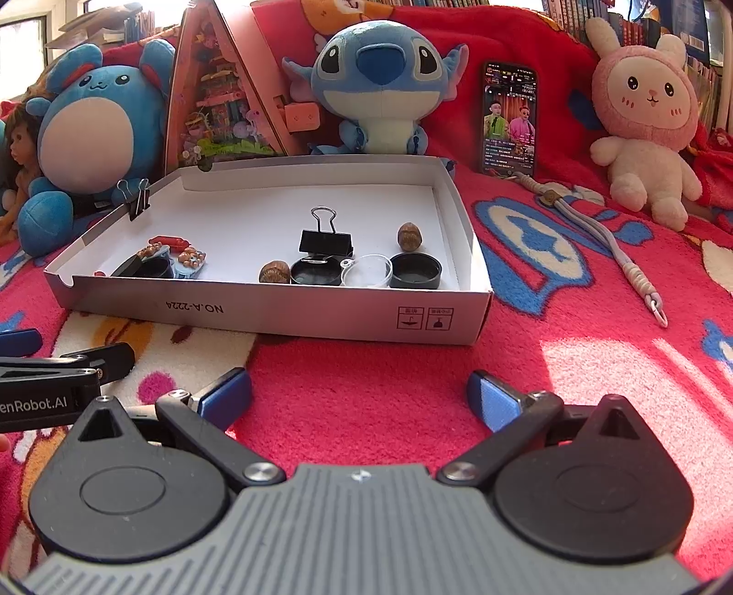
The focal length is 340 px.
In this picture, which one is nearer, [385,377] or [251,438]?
[251,438]

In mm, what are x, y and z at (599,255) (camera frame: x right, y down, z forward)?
(199, -30, 235)

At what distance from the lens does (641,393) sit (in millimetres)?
130

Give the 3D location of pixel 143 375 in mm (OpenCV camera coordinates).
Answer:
(-116, 45, 151)

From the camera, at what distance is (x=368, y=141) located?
1.093 feet

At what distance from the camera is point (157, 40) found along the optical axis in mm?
280

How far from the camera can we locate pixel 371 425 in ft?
0.448

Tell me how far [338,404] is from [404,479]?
95 mm

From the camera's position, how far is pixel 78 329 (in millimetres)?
175

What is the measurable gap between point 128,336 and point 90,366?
0.058 meters

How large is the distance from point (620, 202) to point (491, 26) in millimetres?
286

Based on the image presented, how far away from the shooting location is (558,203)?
12.34 inches

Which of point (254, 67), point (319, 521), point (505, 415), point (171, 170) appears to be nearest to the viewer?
point (319, 521)

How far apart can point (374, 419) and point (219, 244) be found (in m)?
0.190

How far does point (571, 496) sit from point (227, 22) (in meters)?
0.417

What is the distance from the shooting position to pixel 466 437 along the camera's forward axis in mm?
130

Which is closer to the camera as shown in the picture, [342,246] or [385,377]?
[385,377]

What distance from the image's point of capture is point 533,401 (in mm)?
85

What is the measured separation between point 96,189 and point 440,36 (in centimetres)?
48.8

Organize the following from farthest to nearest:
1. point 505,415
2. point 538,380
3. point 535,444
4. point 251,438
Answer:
point 538,380 → point 251,438 → point 505,415 → point 535,444

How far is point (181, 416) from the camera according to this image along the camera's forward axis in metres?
0.073

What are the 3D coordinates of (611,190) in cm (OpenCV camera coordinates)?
(31.9, -12.8, 33.6)

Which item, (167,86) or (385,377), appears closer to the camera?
(385,377)
